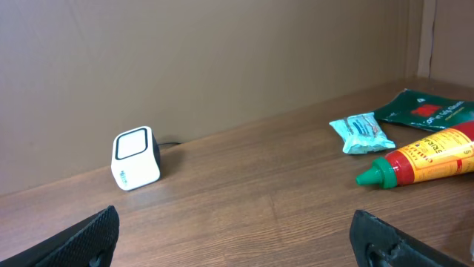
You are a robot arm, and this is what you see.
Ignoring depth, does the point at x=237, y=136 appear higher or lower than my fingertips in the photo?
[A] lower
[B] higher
B
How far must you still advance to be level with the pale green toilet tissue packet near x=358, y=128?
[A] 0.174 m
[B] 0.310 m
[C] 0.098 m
B
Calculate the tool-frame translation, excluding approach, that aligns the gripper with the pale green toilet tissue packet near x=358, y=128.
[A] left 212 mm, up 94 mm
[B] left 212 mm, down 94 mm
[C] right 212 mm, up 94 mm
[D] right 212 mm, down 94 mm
D
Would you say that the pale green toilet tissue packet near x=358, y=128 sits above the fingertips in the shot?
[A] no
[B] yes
B
